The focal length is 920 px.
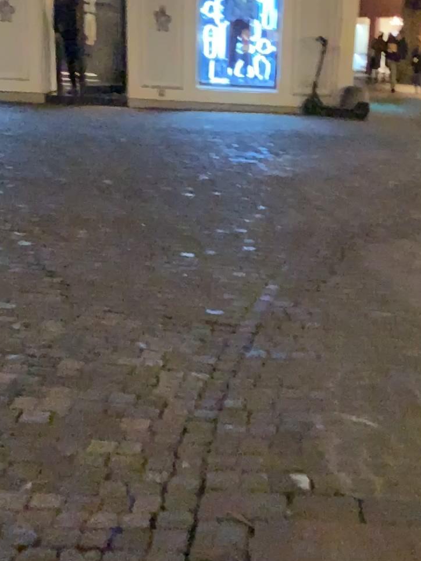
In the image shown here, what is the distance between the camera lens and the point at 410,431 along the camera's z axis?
3.05 meters

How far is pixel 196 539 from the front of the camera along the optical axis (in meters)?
2.40

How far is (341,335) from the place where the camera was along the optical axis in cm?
404

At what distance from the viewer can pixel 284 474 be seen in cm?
276

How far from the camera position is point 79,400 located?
130 inches

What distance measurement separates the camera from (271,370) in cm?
363

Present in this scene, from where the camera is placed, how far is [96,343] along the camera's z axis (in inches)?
152

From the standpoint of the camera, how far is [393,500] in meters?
2.59

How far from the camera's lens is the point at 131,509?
256cm
